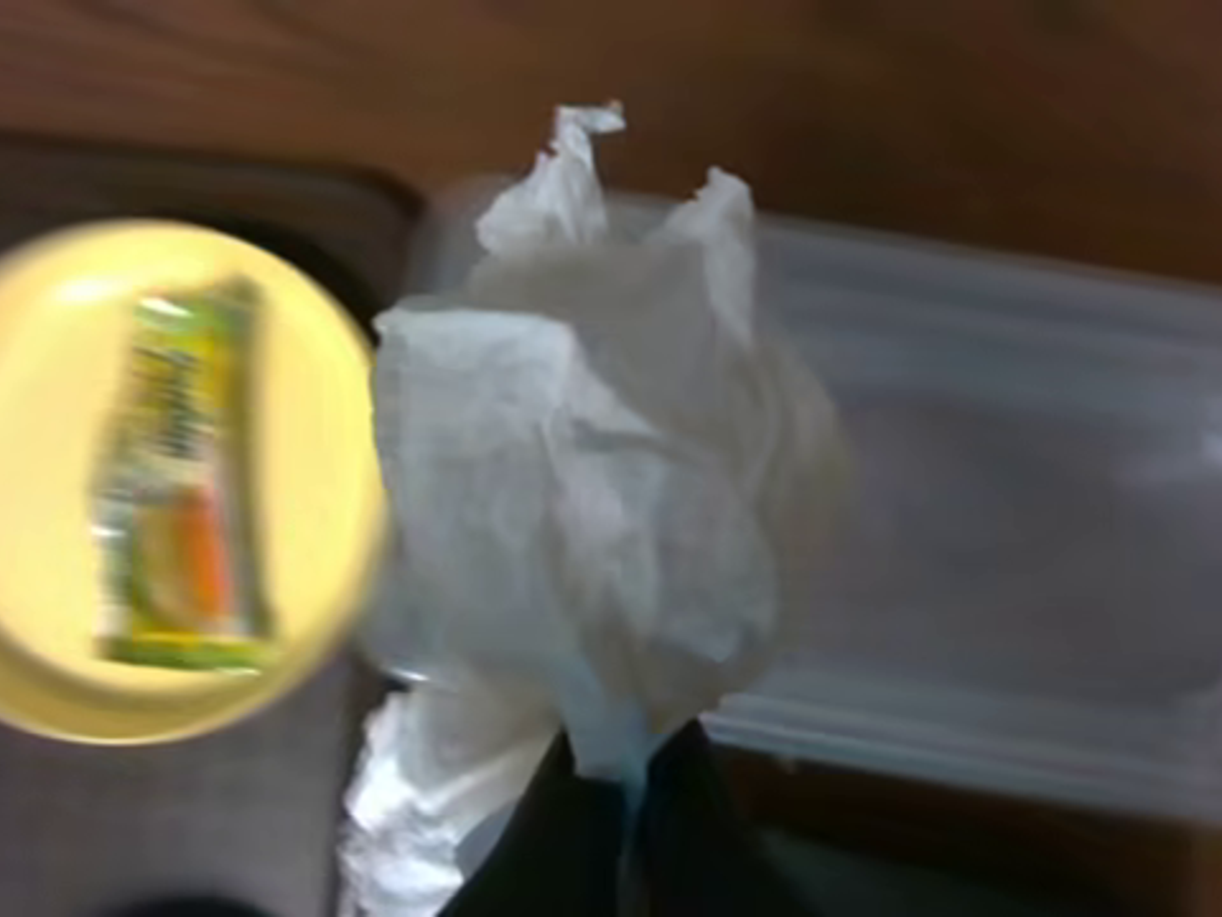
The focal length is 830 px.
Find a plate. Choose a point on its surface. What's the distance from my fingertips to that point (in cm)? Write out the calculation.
Where the fingertips would meet: at (612, 758), depth ≈ 9.5 cm
Plate: at (6, 380), depth ≈ 31.1 cm
Ahead = object depth - fingertip depth = 31.1 - 9.5 = 21.6 cm
Right of the fingertips ≈ -23.0 cm
Down from the fingertips ≈ -6.3 cm
Total distance = sqrt(ahead^2 + right^2 + down^2) = sqrt(21.6^2 + (-23.0)^2 + (-6.3)^2) = 32.2 cm
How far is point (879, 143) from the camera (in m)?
0.33
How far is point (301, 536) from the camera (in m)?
0.30
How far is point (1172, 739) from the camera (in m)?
0.30
